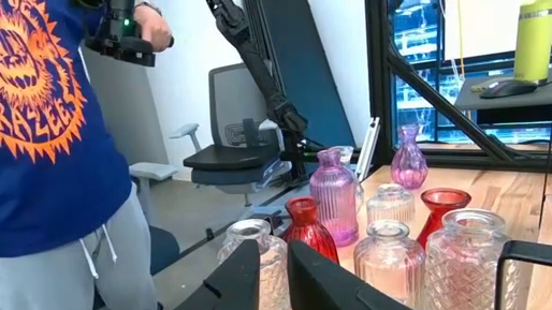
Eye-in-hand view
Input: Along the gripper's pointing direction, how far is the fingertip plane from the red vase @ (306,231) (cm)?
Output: 23.3 cm
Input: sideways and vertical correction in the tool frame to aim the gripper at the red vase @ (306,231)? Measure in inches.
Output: right: 2.2 in; down: 4.3 in
